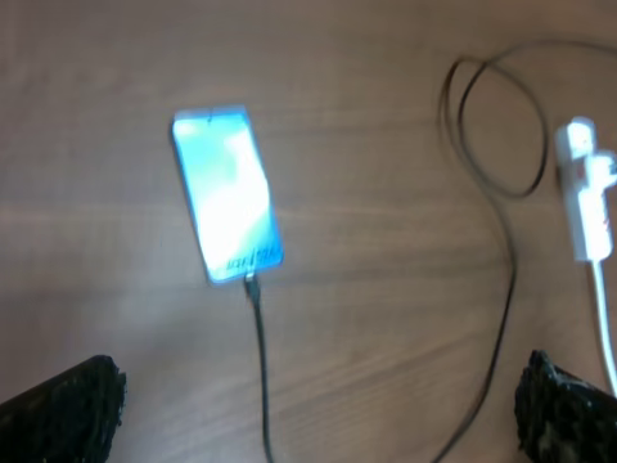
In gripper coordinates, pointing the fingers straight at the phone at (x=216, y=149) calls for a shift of 10.7 cm left and 3.3 cm down.
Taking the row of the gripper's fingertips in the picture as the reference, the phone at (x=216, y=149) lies above it.
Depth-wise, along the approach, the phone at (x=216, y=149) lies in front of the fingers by 32.4 cm.
